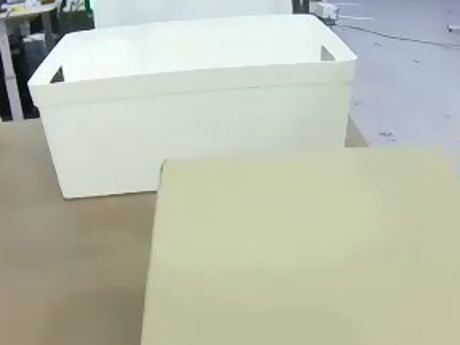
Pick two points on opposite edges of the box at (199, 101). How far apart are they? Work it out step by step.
Physical span: about 33.2 cm
Edge pixels: (42, 119), (351, 85)
Apparent span = sqrt((351 - 42)^2 + (119 - 85)^2) = 311 px
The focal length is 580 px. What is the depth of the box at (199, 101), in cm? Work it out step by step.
Distance from the camera = focal length * physical span / apparent span = 580 * 33.2 / 311 = 61.9 cm
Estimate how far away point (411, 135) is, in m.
2.928
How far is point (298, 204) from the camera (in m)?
0.373
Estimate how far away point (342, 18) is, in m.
4.591
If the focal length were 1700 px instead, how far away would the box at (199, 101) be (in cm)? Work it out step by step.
Distance from the camera = focal length * physical span / apparent span = 1700 * 33.2 / 311 = 181.5 cm
